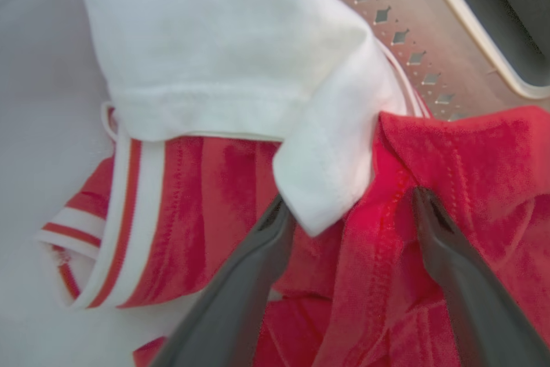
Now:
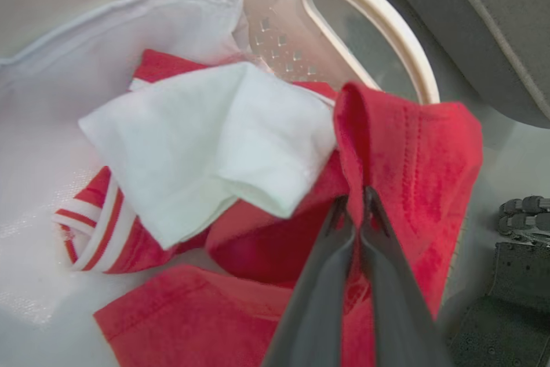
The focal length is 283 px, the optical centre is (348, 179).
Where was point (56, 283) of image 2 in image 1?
[52, 323]
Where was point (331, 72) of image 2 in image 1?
[411, 20]
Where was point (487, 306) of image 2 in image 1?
out of view
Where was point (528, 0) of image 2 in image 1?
out of view
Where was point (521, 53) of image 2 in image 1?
out of view
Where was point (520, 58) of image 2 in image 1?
out of view
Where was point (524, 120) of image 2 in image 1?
out of view
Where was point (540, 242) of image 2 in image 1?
out of view
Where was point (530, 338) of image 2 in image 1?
out of view
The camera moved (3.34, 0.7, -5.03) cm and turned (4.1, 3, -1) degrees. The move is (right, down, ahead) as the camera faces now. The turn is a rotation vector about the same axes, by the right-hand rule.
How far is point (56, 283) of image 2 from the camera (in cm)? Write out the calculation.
Same point in image 1: (52, 323)
Lens distortion: too large to triangulate
Depth by eye ≈ 14.8 cm
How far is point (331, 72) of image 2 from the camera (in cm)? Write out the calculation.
Same point in image 1: (411, 20)
Lens distortion: small
Corrected for the turn = (411, 20) rotated by (-4.1, -3, 1) degrees = (396, 48)
Shift in x = 396 − 331 = 65 px
Pixels from centre = 396 − 348 = 48 px
Depth = (focal length × move right − pixels from centre × move ahead) ÷ shift = (283 × 3.34 − 48 × (-5.03)) ÷ 65 = (945.22 − (-241.44)) ÷ 65 = 1186.66 ÷ 65 = 18.3 cm
